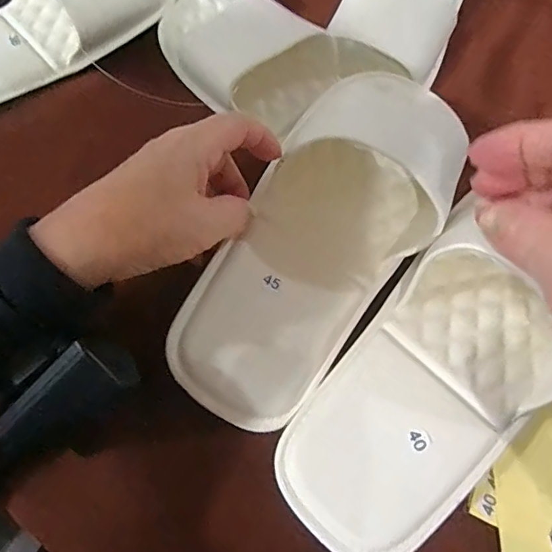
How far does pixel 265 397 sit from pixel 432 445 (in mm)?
92

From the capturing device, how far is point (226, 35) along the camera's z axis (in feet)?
1.172

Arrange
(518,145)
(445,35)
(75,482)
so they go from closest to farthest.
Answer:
(518,145)
(75,482)
(445,35)

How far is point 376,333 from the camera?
29.2 centimetres

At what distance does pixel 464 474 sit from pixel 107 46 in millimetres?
385

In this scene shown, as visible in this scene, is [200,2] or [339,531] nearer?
[339,531]

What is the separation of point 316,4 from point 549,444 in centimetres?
40.4

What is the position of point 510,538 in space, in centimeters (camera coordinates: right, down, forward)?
(12.2, 13.7, 26.4)

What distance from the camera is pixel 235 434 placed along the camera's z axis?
0.884 feet

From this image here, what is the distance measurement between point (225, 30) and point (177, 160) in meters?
0.183

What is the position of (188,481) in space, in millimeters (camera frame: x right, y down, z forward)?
(-47, 109, 259)

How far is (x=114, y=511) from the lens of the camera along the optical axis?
0.809ft

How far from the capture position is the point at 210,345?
0.883ft

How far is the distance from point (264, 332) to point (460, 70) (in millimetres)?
318

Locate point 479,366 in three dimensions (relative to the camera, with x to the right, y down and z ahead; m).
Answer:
(0.117, 0.052, 0.288)

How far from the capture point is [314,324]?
0.939 ft

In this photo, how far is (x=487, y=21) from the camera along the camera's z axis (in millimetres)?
460

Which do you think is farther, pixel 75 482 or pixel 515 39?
pixel 515 39

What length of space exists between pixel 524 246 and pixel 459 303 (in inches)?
4.63

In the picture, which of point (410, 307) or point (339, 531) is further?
point (410, 307)

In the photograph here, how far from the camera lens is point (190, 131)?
242 millimetres

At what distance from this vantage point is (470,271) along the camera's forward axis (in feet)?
1.029

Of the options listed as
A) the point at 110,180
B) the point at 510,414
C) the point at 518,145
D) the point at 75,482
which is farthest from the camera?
the point at 510,414
